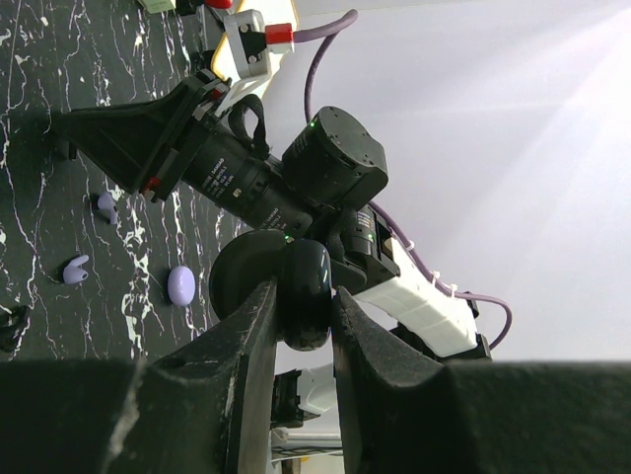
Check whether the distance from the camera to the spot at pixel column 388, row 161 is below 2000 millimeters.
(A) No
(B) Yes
(B)
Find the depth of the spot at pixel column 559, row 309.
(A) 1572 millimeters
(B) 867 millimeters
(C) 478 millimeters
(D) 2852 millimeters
(B)
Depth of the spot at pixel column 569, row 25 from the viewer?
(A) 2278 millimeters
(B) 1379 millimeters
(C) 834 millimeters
(C)
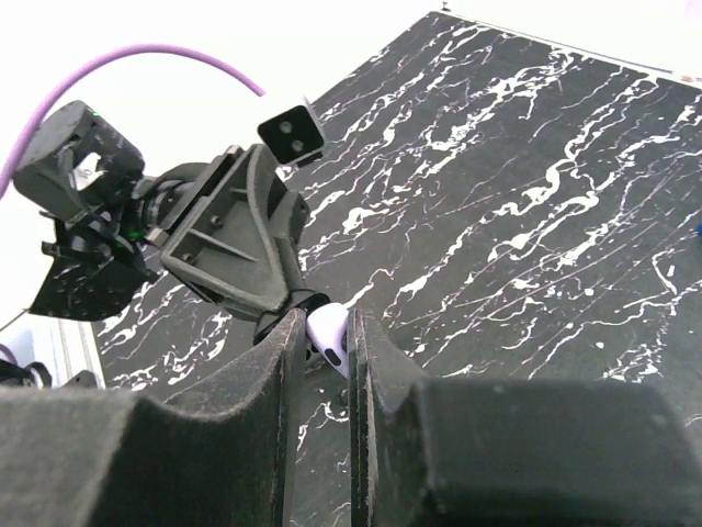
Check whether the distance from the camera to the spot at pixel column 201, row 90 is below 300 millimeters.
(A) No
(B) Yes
(A)
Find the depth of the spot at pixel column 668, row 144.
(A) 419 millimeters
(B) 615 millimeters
(A)
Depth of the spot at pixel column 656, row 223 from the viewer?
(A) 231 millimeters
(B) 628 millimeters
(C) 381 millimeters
(C)
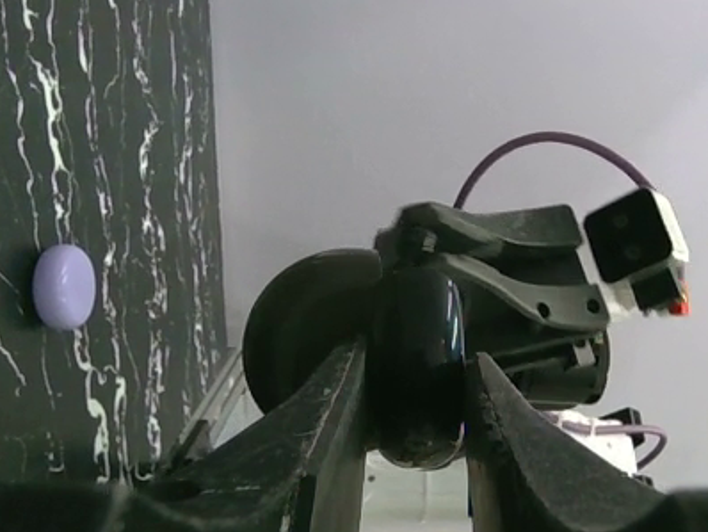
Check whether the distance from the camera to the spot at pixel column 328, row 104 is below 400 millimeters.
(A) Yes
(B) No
(B)
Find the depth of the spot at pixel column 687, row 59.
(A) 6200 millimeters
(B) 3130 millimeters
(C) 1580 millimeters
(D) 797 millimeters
(D)
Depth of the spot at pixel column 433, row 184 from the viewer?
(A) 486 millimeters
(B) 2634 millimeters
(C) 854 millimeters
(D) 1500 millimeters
(C)
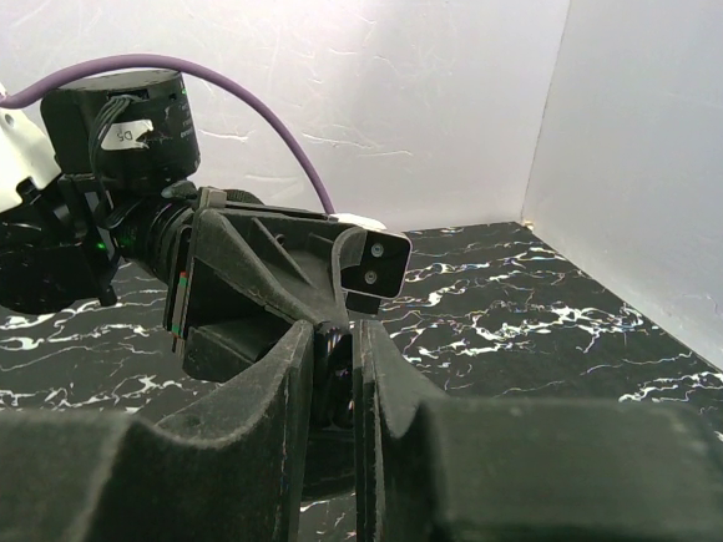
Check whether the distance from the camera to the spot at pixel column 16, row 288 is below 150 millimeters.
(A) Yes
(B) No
(B)
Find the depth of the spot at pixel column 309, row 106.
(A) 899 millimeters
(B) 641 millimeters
(B)
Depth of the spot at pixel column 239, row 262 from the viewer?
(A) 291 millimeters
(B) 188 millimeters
(B)
